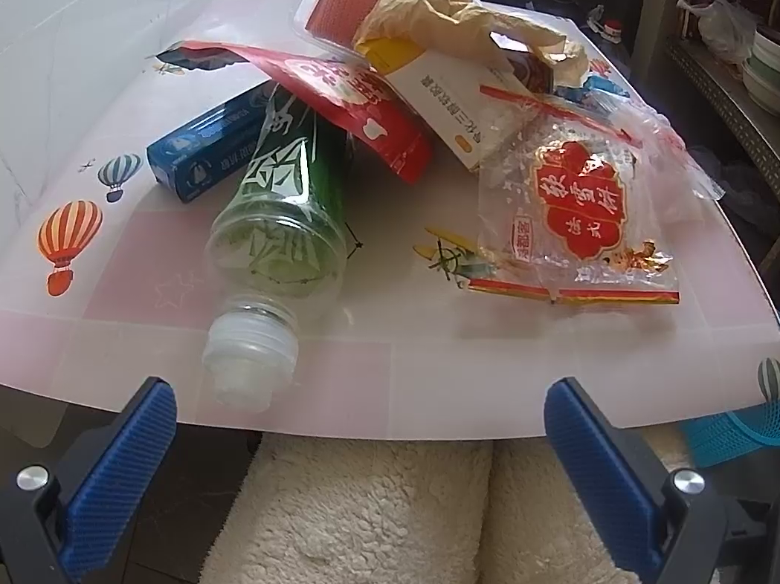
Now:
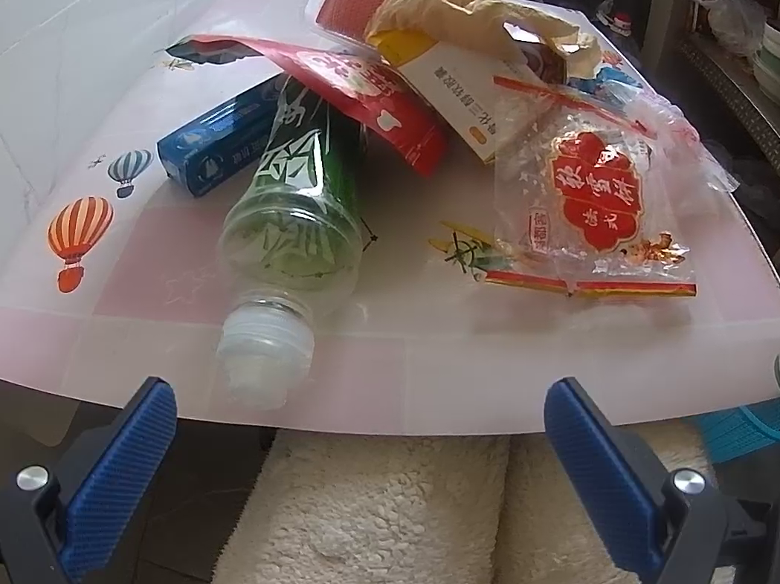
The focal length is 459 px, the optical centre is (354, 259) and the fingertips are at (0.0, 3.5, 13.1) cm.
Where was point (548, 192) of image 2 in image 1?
[531, 201]
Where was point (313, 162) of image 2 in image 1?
[299, 170]
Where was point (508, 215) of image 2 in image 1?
[492, 222]
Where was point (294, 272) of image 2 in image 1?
[280, 278]
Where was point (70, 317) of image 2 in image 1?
[60, 320]
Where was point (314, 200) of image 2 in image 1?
[300, 208]
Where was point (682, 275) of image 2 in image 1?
[665, 283]
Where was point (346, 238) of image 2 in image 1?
[330, 245]
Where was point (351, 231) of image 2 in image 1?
[335, 239]
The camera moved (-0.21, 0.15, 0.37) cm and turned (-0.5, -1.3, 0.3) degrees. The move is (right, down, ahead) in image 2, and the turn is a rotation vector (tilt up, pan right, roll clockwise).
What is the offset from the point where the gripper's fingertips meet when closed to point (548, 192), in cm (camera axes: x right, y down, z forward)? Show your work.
Match in image 1: (531, 201)
Lens distortion: small
Without the rotation = (531, 201) rotated by (0.5, 1.3, -0.3) degrees = (543, 195)
Shift in x = 543 - 548 = -5 px, too small to triangulate
Depth ≈ 24.0 cm
Right of the camera ≈ 10.9 cm
Down from the camera ≈ -3.8 cm
From the fingertips = (right, down, depth) - fingertips = (10.9, -3.8, 24.0) - (0.0, 3.5, 13.1) = (10.9, -7.3, 10.9) cm
Between the fingers? no
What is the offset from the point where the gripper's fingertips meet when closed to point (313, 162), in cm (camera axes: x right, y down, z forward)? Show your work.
Match in image 1: (299, 170)
Lens distortion: small
Without the rotation = (299, 170) rotated by (0.5, 1.3, -0.3) degrees = (309, 166)
Shift in x = 309 - 313 = -4 px, too small to triangulate
Depth ≈ 22.6 cm
Right of the camera = (x - centre x) * depth / focal length = (313 - 354) * 22.6 / 459 = -2.0 cm
Down from the camera = (y - centre y) * depth / focal length = (162 - 259) * 22.6 / 459 = -4.8 cm
From the fingertips = (right, down, depth) - fingertips = (-2.0, -4.8, 22.6) - (0.0, 3.5, 13.1) = (-2.0, -8.3, 9.5) cm
Between the fingers? no
